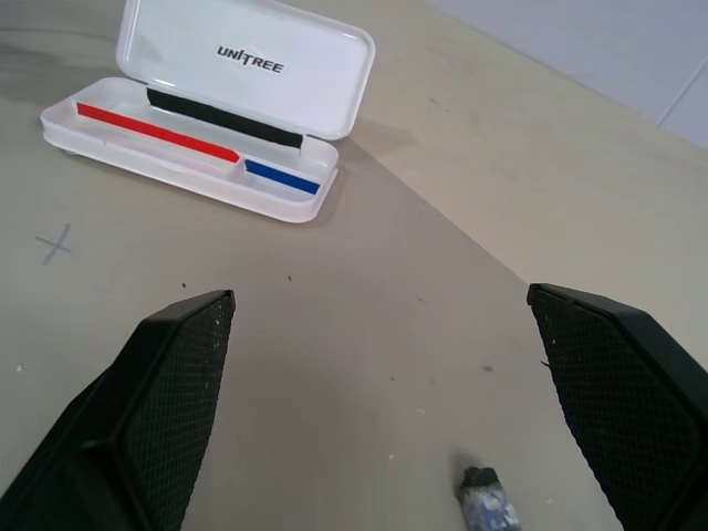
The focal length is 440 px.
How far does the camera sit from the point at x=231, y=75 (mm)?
284 mm
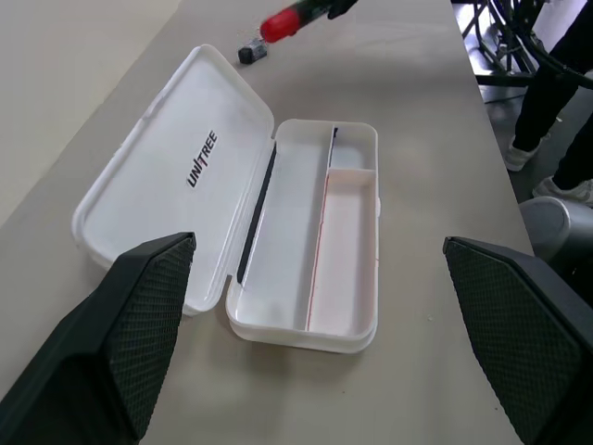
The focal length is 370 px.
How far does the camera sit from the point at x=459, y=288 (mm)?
97 mm
